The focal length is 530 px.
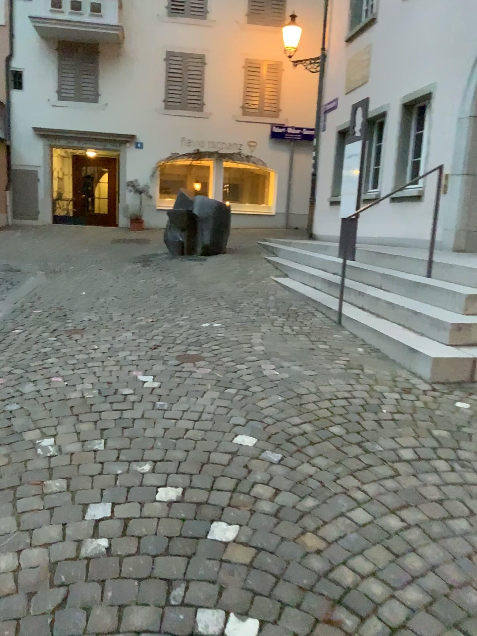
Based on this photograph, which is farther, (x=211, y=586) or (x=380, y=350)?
(x=380, y=350)

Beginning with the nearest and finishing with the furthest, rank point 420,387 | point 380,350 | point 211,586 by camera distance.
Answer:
point 211,586 < point 420,387 < point 380,350

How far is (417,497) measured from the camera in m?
2.22

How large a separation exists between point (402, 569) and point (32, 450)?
1.68 meters

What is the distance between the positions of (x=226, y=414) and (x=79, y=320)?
234 centimetres

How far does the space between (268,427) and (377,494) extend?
2.45ft

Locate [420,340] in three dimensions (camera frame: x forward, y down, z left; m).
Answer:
(3.93, 0.22, -1.36)

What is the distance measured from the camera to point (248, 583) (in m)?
1.72

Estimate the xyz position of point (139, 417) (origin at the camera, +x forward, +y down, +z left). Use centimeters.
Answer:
(288, 58, 54)

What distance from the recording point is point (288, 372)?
12.0 ft

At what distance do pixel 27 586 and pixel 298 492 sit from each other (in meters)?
1.09

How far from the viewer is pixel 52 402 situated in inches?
119

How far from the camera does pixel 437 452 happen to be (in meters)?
2.59

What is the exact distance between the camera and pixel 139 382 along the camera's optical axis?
336 cm

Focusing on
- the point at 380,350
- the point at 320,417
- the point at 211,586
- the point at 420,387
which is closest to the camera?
the point at 211,586

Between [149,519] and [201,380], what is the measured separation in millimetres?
1481

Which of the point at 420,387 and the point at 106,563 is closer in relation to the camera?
the point at 106,563

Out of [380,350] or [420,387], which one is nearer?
[420,387]

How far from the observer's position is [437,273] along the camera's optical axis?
4707mm

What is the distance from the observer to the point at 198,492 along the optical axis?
2.22 meters

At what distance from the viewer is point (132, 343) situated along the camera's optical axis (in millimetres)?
4184

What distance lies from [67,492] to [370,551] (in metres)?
1.21

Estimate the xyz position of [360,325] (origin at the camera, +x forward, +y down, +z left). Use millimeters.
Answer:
(4664, 128, -1085)
